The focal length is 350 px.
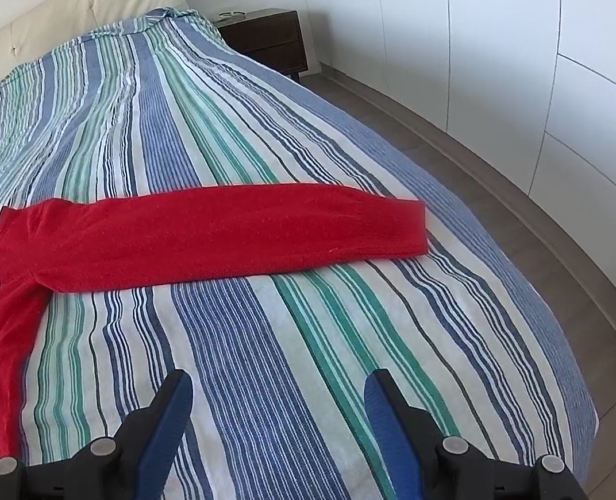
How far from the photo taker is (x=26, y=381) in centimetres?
19.8

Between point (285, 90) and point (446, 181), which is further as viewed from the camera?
point (446, 181)

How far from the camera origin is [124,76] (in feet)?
2.944

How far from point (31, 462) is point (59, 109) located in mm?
1152

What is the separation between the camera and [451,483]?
6.1 cm

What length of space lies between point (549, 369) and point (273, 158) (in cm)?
29.5

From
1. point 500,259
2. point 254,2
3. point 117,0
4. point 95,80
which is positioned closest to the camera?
point 500,259

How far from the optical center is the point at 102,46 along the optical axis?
3.612 feet

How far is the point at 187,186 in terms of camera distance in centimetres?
33.5

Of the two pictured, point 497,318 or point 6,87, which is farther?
point 6,87

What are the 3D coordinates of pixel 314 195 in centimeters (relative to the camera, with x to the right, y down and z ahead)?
(0.5, -4.3, 28.1)

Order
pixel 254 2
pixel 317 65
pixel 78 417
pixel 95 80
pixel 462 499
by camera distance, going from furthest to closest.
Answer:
pixel 317 65
pixel 254 2
pixel 95 80
pixel 78 417
pixel 462 499

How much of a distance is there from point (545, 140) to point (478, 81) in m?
0.276

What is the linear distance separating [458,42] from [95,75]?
3.976 ft

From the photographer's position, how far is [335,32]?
1.554 m

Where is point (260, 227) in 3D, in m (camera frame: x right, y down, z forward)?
(-0.036, -0.017, 0.266)

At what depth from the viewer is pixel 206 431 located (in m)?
0.171

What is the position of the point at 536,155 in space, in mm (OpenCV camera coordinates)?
(624, -270, 795)

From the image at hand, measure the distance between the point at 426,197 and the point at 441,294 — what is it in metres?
0.098

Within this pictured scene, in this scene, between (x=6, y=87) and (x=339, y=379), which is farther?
(x=6, y=87)

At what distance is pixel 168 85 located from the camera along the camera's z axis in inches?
24.81

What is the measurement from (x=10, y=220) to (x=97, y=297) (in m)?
0.285

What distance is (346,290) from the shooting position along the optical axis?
8.60 inches
